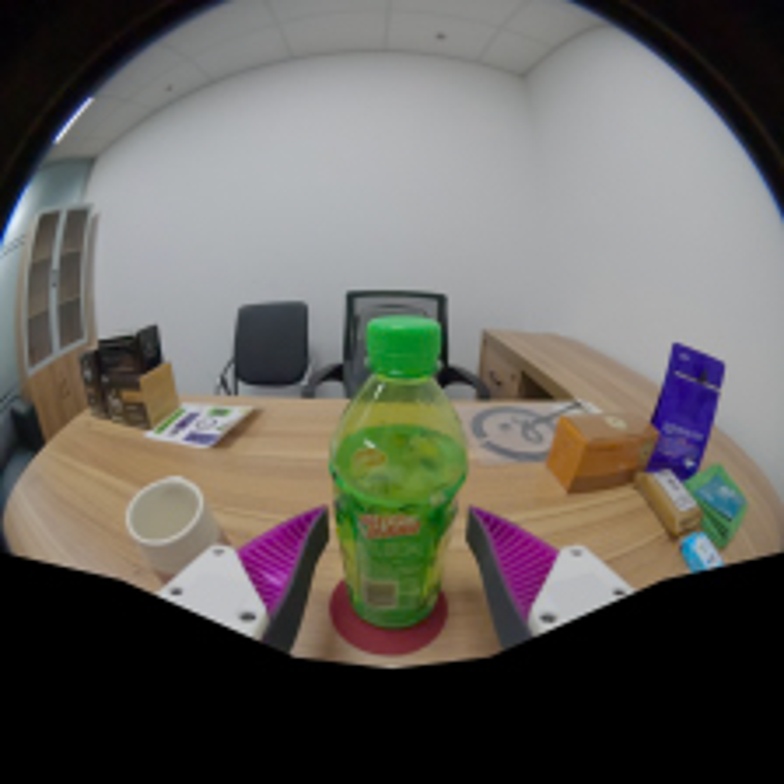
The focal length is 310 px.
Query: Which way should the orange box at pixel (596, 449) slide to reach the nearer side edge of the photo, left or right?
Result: right
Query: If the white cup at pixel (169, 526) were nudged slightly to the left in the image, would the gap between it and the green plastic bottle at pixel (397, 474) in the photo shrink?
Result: no
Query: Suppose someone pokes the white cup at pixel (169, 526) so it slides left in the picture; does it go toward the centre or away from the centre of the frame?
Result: away from the centre
